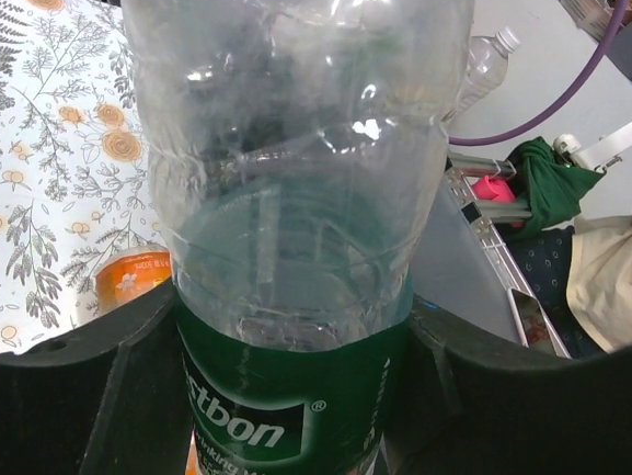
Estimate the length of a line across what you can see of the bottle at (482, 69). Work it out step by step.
Actual span ≈ 14.2 cm
Endpoints: (464, 111), (500, 30)
Span in the image = √((500 - 464)² + (111 - 30)²) = 89 px
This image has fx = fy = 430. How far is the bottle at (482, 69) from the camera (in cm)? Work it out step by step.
Depth = focal length · actual span / span in the image = 430 · 14.2 / 89 = 68.6 cm
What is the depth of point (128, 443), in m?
0.073
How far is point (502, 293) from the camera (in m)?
0.686
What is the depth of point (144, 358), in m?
0.079
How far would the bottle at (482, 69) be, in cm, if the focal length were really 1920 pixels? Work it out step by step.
Depth = focal length · actual span / span in the image = 1920 · 14.2 / 89 = 306.3 cm
